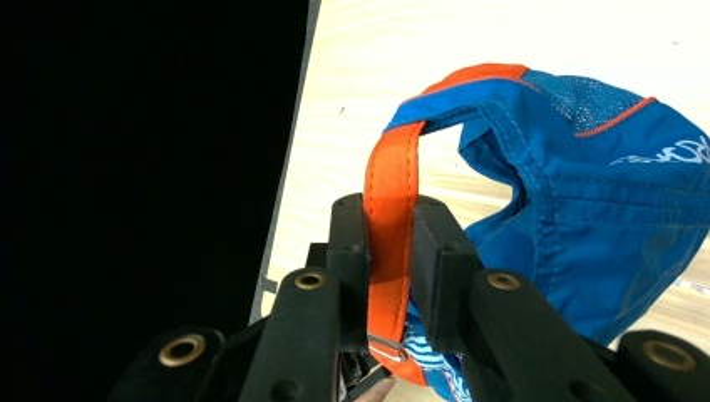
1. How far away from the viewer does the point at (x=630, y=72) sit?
31.4 centimetres
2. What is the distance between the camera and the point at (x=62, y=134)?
64.2 centimetres
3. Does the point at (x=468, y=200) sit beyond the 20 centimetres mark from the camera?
yes
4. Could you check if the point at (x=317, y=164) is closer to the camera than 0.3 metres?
no
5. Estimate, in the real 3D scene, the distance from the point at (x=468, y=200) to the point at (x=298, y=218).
29.6 centimetres
